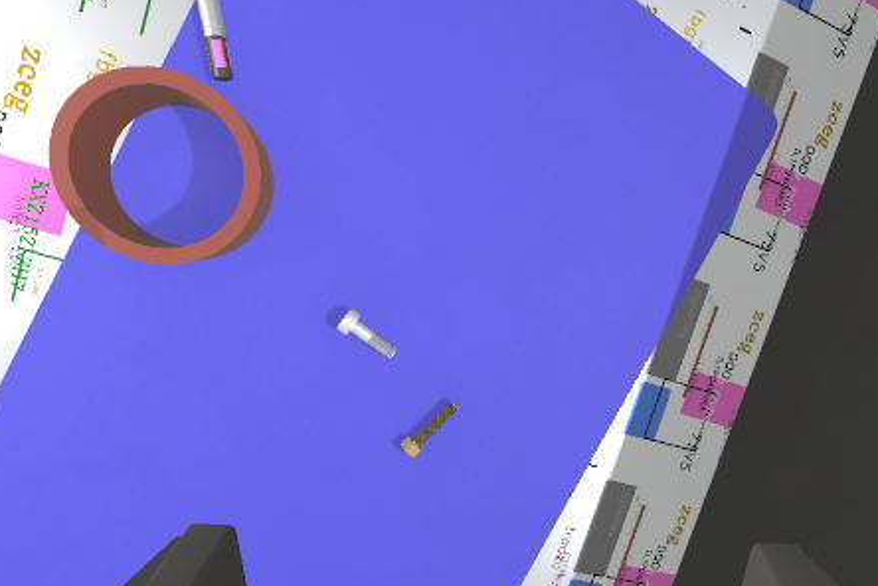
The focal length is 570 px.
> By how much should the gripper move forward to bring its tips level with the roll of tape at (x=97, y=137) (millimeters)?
229 mm.
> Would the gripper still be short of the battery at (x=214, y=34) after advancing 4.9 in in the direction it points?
Yep.
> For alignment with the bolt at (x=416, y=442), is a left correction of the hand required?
Yep.
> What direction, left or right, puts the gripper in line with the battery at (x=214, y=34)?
Left.
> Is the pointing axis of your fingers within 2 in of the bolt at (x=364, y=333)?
Nope.
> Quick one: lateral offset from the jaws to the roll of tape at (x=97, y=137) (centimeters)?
20.4 cm left.
